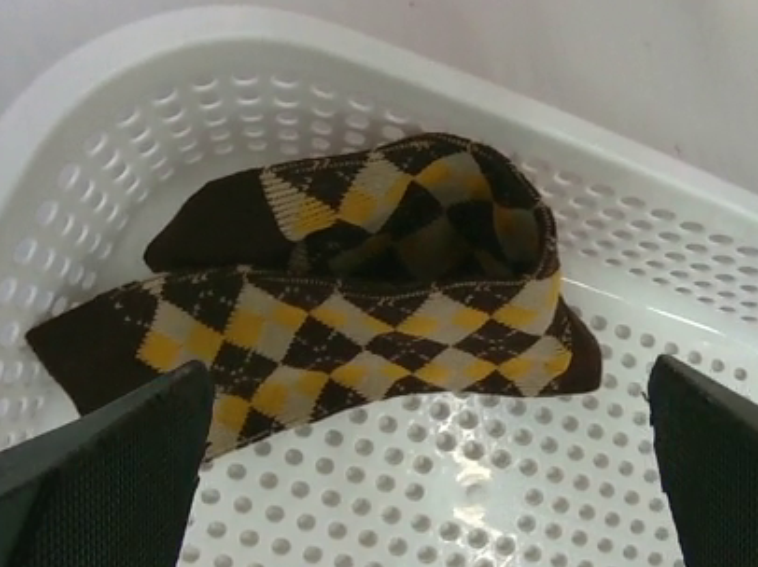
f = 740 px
Prompt: How far should the hand move laterally to line up with the argyle sock at 336,284?
Response: 2.7 cm to the left.

Prompt: How far must I push the gripper forward so the fingertips line up with the argyle sock at 336,284?
Response: 5.9 cm.

